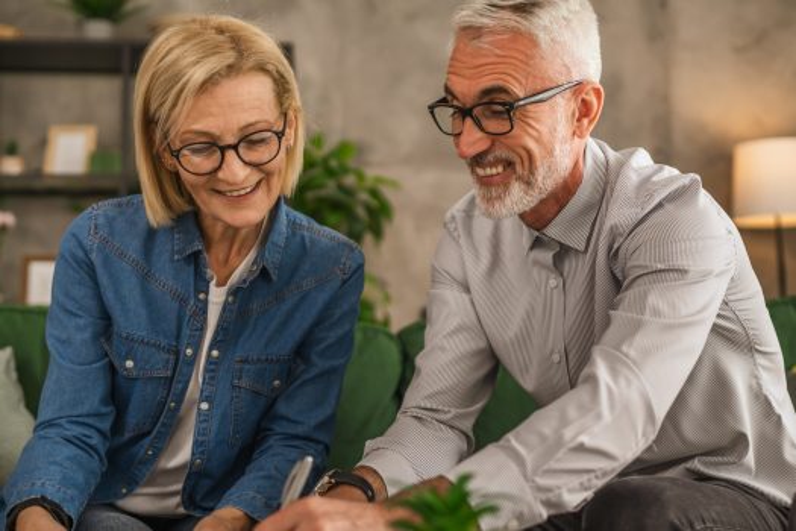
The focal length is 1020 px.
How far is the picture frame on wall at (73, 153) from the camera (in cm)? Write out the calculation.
Edge pixels: (44, 150), (95, 149)
True size ≈ 23.1 cm
Size in pixels = sqrt((95 - 44)^2 + (150 - 149)^2) = 51 px
Distance from the camera = focal length * true size / size in pixels = 1020 * 23.1 / 51 = 462.0 cm
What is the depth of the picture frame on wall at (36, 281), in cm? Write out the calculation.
Edge pixels: (39, 255), (37, 306)
True size ≈ 22.8 cm
Size in pixels = sqrt((39 - 37)^2 + (306 - 255)^2) = 51 px
Distance from the camera = focal length * true size / size in pixels = 1020 * 22.8 / 51 = 456.0 cm
